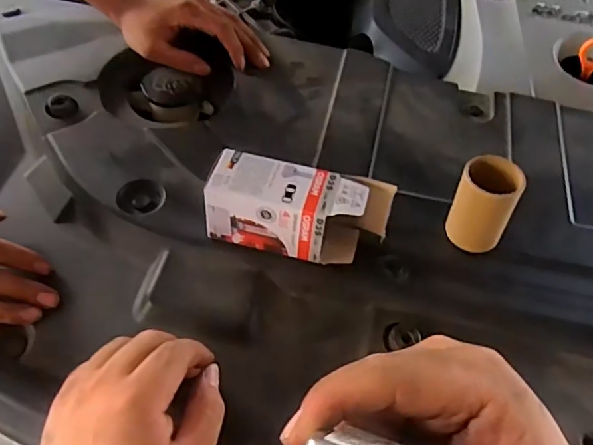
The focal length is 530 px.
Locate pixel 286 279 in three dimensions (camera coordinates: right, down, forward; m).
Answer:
(-0.008, 0.044, 0.403)

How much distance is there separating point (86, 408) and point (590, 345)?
0.342 meters

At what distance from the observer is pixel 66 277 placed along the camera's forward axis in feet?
1.360

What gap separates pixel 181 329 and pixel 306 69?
0.296 m

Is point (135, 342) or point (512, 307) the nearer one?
point (135, 342)

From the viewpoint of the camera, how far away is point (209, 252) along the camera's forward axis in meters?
0.414

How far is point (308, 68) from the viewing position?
1.768 feet

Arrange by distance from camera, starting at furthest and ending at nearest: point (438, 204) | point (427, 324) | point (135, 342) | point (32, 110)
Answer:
1. point (32, 110)
2. point (438, 204)
3. point (427, 324)
4. point (135, 342)

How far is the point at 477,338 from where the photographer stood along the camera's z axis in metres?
0.383

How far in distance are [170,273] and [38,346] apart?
0.352 ft

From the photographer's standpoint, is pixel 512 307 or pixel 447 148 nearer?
pixel 512 307

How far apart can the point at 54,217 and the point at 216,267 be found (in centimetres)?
15.0

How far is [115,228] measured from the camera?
0.426m

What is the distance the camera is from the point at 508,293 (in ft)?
1.314

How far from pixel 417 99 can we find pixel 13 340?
0.417m

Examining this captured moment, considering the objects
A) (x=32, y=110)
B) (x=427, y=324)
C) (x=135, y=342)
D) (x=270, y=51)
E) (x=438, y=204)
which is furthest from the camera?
(x=270, y=51)

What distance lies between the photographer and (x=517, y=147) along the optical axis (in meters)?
0.494

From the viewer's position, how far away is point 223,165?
15.32 inches

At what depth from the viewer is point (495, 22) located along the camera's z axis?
2.120ft

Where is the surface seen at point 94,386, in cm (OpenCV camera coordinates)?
(-11.4, 9.2, 30.0)

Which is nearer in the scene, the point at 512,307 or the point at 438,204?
the point at 512,307

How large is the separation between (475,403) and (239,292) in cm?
23.6

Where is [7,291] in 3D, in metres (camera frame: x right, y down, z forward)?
(-0.209, 0.049, 0.384)
